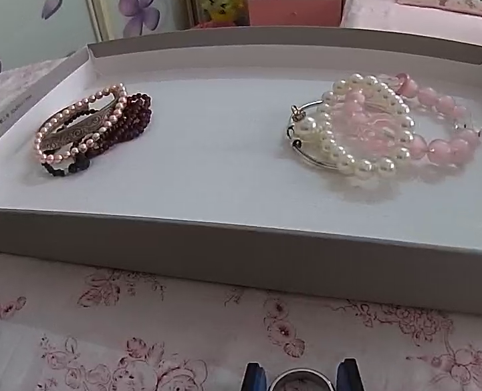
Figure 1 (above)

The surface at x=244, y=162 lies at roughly 21 cm from the camera.
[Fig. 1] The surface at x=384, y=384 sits 11 cm from the camera.
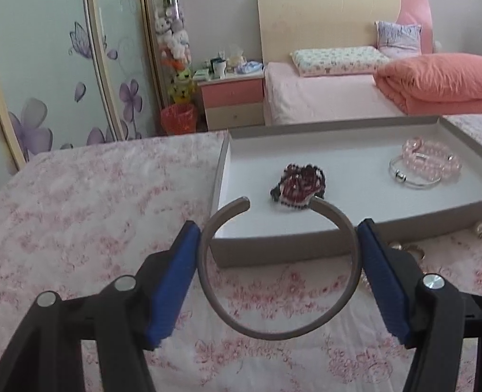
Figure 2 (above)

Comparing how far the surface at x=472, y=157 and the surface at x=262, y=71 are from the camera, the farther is the surface at x=262, y=71.
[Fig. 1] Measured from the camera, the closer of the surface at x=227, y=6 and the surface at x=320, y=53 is the surface at x=320, y=53.
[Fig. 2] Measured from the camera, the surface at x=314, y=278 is 22 cm away.
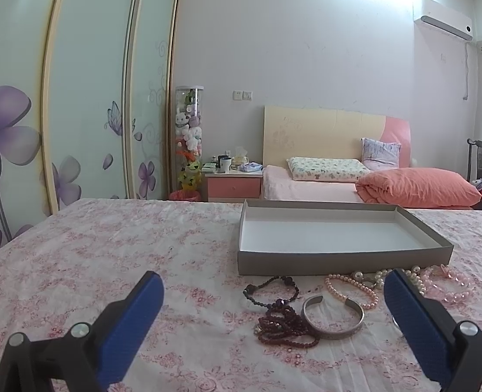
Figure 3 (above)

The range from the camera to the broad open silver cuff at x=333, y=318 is 24 cm.
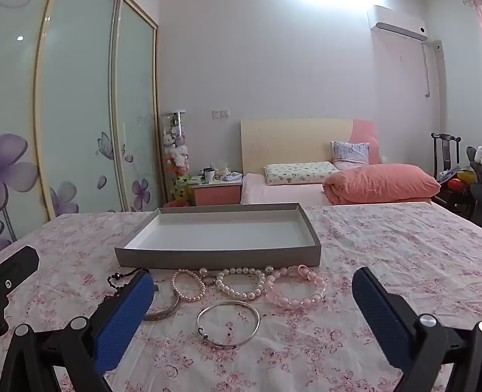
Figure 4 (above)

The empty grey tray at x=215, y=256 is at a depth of 33 cm.
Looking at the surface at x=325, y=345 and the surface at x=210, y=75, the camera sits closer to the surface at x=325, y=345.
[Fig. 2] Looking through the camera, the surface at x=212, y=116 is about 205 cm away.
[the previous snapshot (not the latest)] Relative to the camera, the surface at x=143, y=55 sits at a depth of 163 cm.
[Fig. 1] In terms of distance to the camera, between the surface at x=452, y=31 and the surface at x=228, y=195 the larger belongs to the surface at x=452, y=31.
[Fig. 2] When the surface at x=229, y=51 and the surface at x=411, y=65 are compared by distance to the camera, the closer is the surface at x=411, y=65.
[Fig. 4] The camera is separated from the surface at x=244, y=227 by 48 cm.
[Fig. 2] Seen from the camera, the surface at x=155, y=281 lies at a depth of 9 cm.
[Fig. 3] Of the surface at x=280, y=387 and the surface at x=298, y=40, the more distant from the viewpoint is the surface at x=298, y=40.
